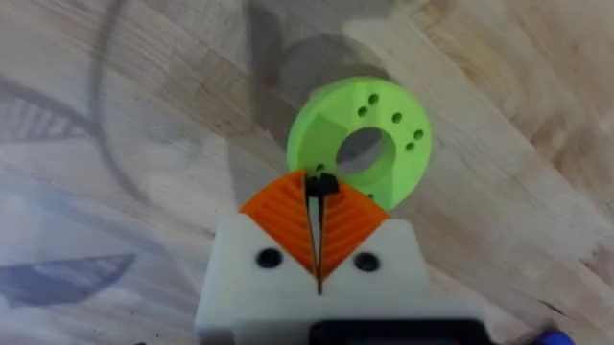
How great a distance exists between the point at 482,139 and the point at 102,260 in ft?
1.016

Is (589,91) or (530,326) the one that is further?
(530,326)

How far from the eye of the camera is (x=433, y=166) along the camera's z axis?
11.06 inches

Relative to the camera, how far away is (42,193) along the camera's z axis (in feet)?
0.778

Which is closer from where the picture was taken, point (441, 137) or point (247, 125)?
point (247, 125)

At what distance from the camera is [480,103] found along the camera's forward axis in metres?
0.261

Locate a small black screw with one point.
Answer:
[322,180]

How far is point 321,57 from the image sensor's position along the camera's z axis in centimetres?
22.6

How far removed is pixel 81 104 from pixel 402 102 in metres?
0.192

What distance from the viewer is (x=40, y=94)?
0.208 meters

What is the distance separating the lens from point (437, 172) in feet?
0.934

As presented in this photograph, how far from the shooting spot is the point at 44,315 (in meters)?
0.285

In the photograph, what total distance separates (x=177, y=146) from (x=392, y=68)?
154mm

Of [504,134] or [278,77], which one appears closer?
[278,77]

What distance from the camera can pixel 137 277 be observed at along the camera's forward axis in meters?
0.283

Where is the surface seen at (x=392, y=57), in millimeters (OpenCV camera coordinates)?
(54, -73, 234)

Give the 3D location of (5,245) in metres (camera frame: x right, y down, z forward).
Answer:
(-0.218, 0.056, 0.250)

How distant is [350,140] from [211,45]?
111mm

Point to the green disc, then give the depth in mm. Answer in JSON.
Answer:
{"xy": [385, 105], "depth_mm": 192}
